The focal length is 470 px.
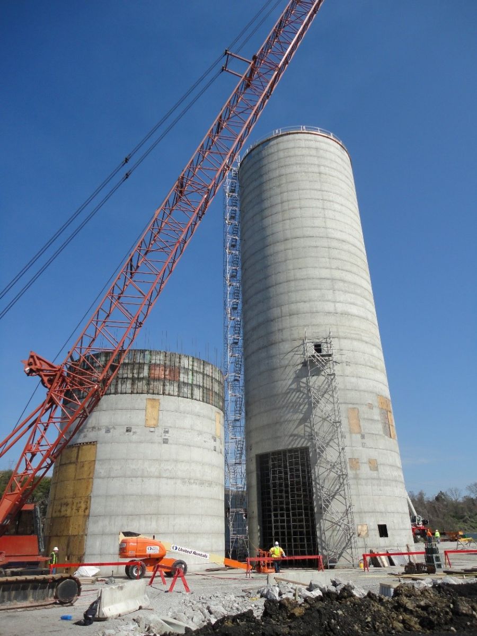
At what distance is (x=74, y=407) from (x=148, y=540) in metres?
13.3

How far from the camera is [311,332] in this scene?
1465 inches

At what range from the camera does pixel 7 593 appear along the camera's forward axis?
1638 cm

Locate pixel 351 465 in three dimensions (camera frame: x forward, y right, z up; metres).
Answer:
(33.22, 7.94, -10.32)

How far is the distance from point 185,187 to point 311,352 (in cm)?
1665

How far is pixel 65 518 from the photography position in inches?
1242

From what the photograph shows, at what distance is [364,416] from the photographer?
114ft

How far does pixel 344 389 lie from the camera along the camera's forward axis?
35.3m

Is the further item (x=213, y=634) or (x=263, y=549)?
(x=263, y=549)

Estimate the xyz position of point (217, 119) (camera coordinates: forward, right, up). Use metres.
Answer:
(39.75, -1.76, 16.67)

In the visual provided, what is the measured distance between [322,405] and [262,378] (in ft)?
18.8

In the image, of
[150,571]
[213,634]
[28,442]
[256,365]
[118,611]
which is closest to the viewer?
[213,634]

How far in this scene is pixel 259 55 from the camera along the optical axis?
41.9 metres

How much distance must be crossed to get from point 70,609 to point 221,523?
811 inches

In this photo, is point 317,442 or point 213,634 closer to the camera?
point 213,634

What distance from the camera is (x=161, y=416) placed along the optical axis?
33969 millimetres

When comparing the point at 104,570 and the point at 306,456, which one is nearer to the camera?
the point at 104,570

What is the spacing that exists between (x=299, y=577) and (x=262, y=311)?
901 inches

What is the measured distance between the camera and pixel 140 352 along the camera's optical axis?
3581cm

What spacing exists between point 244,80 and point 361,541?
37.8m

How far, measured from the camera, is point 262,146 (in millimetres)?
45750

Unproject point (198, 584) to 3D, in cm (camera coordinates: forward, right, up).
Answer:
(2216, -187, -1249)

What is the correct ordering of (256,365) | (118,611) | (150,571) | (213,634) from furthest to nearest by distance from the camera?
(256,365) → (150,571) → (118,611) → (213,634)
